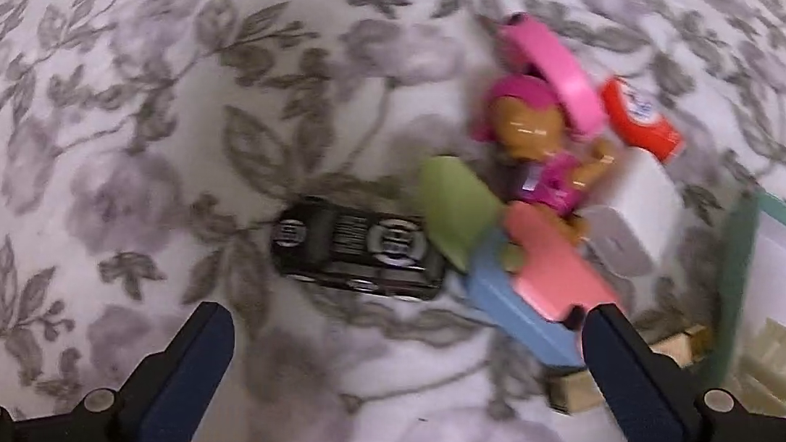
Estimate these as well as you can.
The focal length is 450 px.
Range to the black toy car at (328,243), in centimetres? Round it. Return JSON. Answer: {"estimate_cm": 16}
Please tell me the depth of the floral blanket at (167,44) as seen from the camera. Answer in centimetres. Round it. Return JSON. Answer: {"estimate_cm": 23}
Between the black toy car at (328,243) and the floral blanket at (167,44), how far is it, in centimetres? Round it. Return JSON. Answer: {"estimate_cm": 16}
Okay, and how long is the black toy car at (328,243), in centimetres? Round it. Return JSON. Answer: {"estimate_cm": 7}
